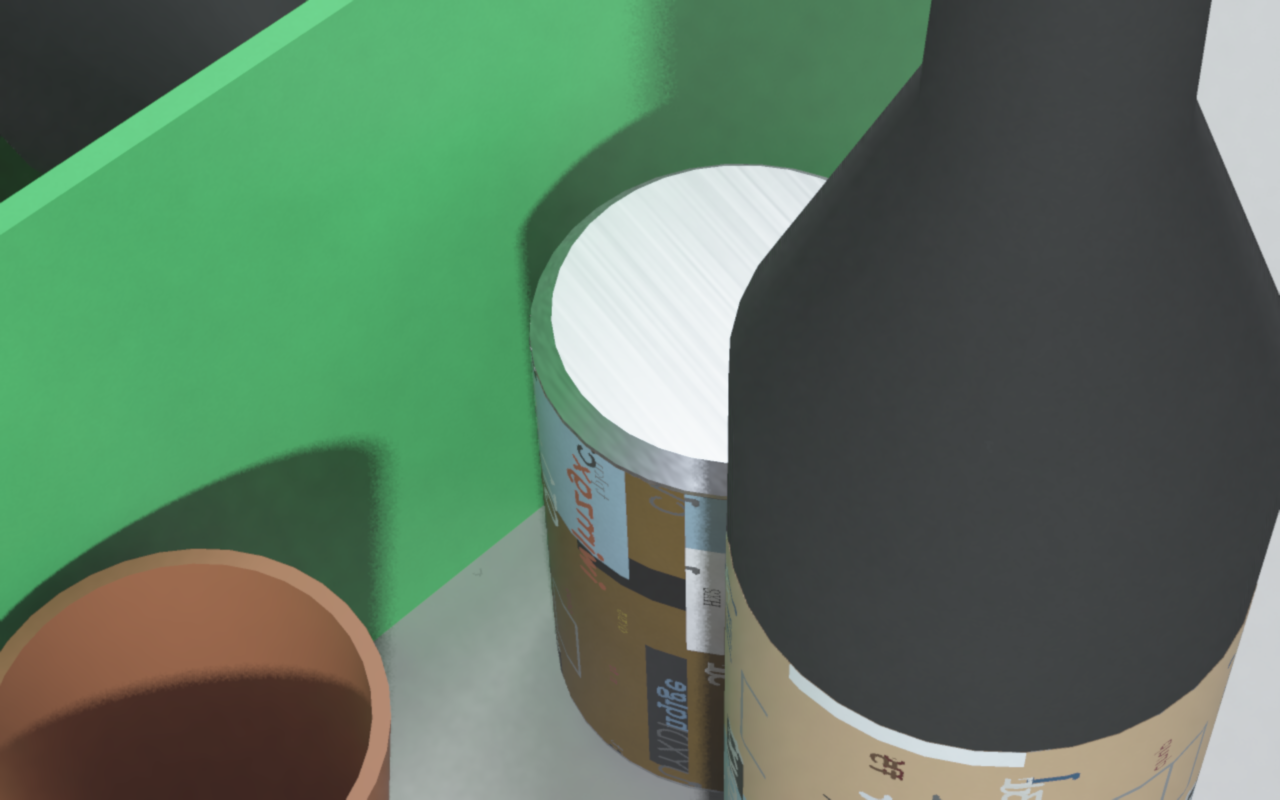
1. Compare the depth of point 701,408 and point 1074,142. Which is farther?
point 701,408
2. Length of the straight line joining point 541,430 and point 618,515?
roughly 2.4 centimetres
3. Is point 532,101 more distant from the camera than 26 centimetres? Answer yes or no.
yes
